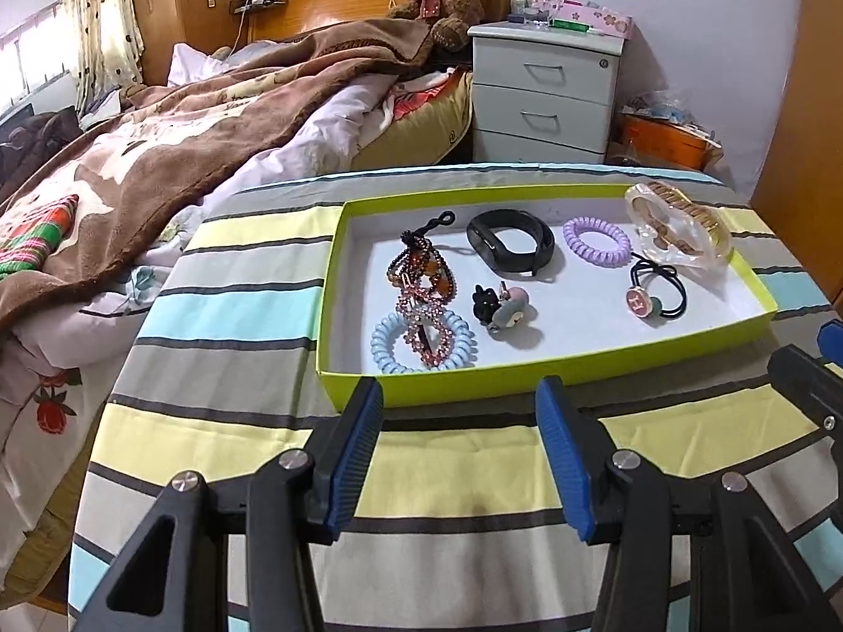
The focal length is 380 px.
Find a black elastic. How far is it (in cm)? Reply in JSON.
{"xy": [502, 261], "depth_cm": 24.1}
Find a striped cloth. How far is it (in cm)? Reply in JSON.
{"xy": [457, 565], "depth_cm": 12.8}
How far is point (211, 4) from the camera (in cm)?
124.7
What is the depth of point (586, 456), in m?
0.077
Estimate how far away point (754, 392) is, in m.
0.178
